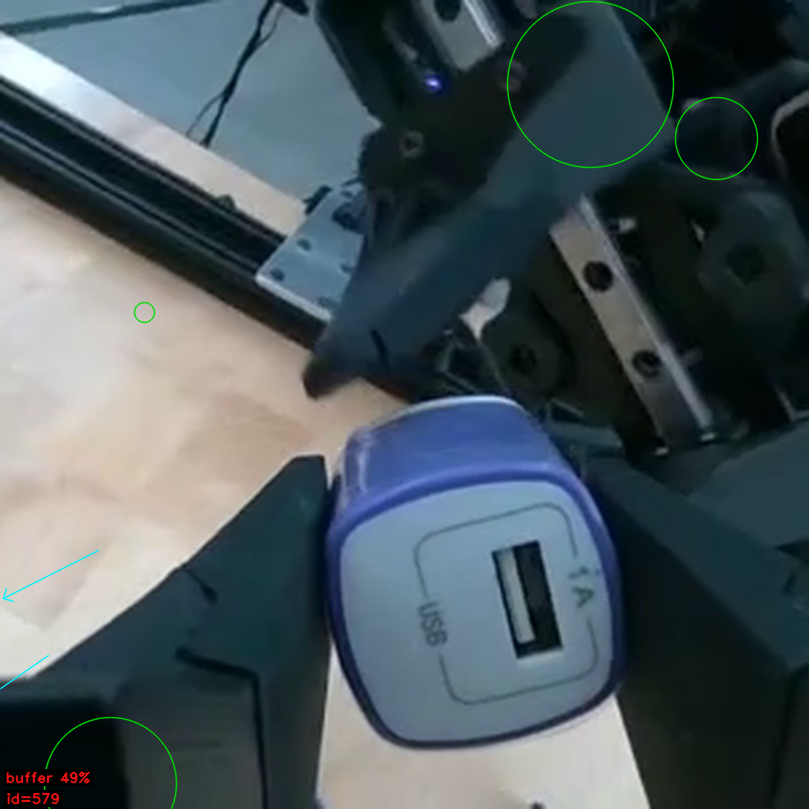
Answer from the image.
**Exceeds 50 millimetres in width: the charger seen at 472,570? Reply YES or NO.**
NO.

